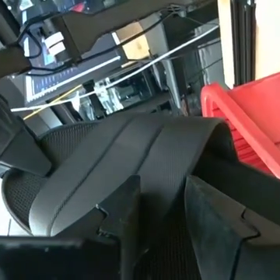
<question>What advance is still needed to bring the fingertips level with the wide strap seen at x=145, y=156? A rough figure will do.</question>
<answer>2 cm</answer>
